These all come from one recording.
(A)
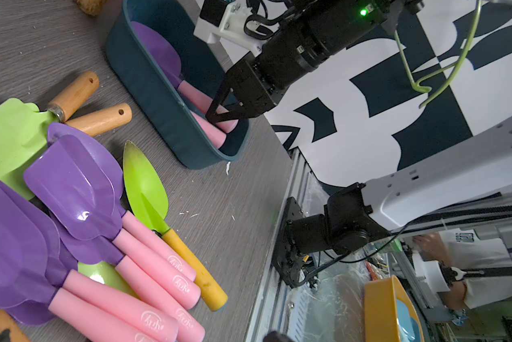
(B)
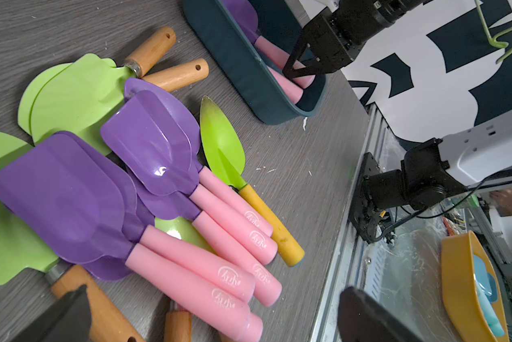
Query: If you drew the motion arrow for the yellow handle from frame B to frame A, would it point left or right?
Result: Left
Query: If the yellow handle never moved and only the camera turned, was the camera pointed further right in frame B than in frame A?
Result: No
